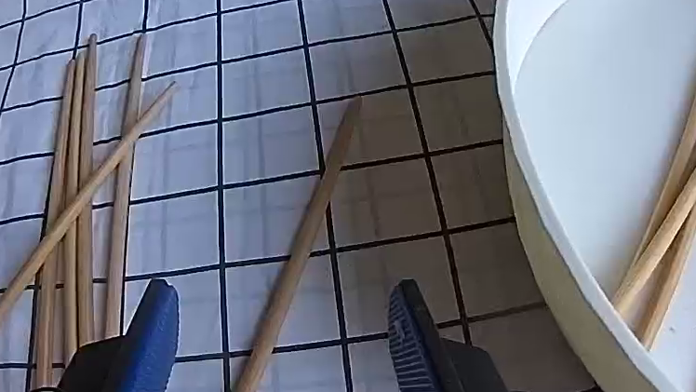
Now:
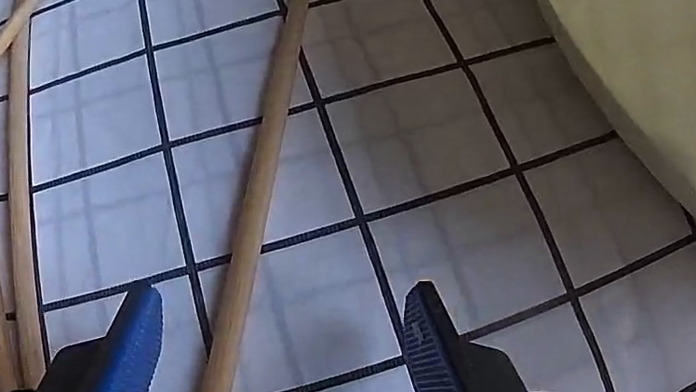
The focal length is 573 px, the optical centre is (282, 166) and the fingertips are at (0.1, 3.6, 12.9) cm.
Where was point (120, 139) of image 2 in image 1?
[191, 254]
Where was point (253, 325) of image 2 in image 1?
out of view
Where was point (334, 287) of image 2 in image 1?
[316, 384]
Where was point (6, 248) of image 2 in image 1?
[101, 317]
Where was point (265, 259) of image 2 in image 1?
[275, 356]
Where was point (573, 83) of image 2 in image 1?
[522, 256]
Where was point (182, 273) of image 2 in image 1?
[219, 357]
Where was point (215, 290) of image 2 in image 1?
[238, 369]
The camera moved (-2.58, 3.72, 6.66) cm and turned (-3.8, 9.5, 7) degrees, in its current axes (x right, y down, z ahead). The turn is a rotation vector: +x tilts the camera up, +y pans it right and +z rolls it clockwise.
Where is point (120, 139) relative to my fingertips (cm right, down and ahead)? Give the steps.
In image 1: (191, 254)
Lens distortion: small
With the camera's turn undone = (191, 254) rotated by (3.8, -9.5, -7) degrees = (101, 235)
Shift in y = 235 − 139 = 96 px
Pixels from centre = 235 − 166 = 69 px
Depth = (focal length × move down − pixels from centre × move ahead) ÷ shift = (573 × 3.72 − 69 × 6.66) ÷ 96 = (2131.56 − 459.54) ÷ 96 = 1672.02 ÷ 96 = 17.4 cm
Right of the camera = (x − centre x) × depth ÷ focal length = (120 − 282) × 17.4 ÷ 573 = -4.9 cm
Down from the camera = (y − centre y) × depth ÷ focal length = (139 − 166) × 17.4 ÷ 573 = -0.8 cm
From the fingertips = (right, down, depth) − fingertips = (-4.9, -0.8, 17.4) − (0.1, 3.6, 12.9) = (-5.0, -4.4, 4.5) cm
Between the fingers? no
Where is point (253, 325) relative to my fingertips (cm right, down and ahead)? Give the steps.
In image 1: out of view, so can't triangulate
Estimated depth ≈ 14.2 cm
Right of the camera = (x − centre x) × depth ÷ focal length = (253 − 282) × 14.2 ÷ 573 = -0.7 cm
Down from the camera = (y − centre y) × depth ÷ focal length = (325 − 166) × 14.2 ÷ 573 = 3.9 cm
From the fingertips = (right, down, depth) − fingertips = (-0.7, 3.9, 14.2) − (0.1, 3.6, 12.9) = (-0.8, 0.3, 1.3) cm
Between the fingers? maybe
